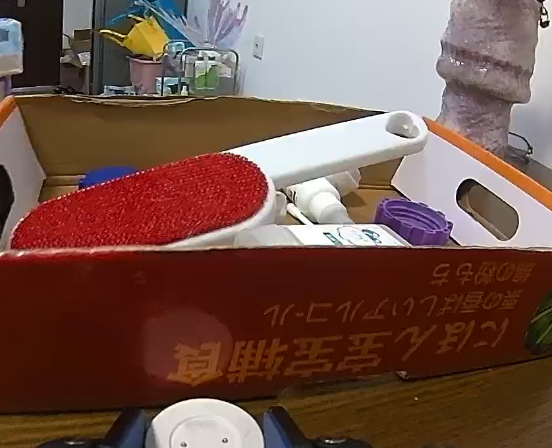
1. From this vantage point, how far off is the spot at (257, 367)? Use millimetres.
About 171 millimetres.
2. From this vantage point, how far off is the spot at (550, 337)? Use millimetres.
About 227 millimetres.
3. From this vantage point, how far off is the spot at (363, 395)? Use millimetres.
About 194 millimetres.
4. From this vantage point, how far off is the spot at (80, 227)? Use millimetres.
About 206 millimetres.
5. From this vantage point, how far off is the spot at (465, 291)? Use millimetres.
About 184 millimetres.
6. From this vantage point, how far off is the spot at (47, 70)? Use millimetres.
About 4069 millimetres.
